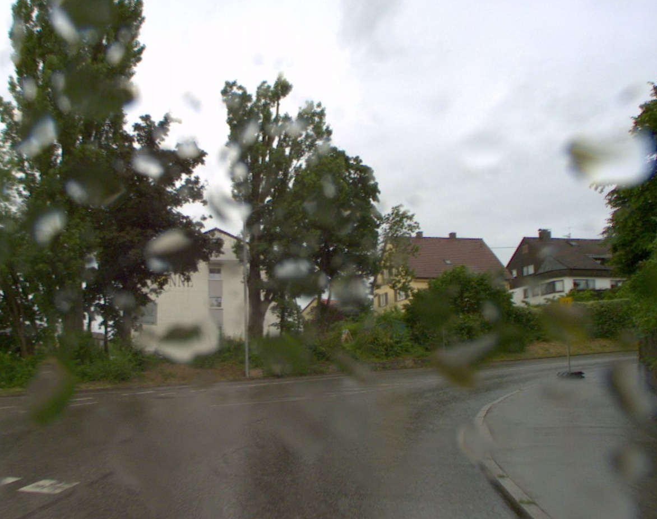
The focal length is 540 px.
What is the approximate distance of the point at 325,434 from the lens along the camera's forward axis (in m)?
9.18

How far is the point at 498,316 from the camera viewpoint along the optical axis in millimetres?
39473

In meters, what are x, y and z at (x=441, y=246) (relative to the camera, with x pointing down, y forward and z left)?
(-1.08, 63.75, -11.33)

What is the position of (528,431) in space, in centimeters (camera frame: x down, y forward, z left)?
(270, 904, -302)

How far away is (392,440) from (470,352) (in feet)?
93.9

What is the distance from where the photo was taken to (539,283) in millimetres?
67850

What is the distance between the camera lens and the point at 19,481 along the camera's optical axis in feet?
17.0

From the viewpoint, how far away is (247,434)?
8.88 metres

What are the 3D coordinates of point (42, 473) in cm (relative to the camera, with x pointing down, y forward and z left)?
(244, 560, 337)

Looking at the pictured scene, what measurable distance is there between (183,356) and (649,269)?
20.3 metres

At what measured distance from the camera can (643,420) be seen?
10.2m

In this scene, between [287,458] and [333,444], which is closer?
[287,458]

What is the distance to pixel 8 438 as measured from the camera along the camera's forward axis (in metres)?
7.95

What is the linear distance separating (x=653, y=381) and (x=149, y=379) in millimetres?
17254

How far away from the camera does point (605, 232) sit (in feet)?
72.8

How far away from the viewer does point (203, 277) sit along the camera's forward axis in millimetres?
49992

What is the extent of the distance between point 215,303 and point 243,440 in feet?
141

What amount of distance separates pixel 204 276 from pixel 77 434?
4215 cm

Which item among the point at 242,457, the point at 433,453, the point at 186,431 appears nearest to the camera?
the point at 242,457

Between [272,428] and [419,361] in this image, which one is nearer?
[272,428]

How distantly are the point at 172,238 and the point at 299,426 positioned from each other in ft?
52.4

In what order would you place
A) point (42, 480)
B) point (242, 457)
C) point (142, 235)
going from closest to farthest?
point (42, 480)
point (242, 457)
point (142, 235)

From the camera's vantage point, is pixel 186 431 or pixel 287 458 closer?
pixel 287 458
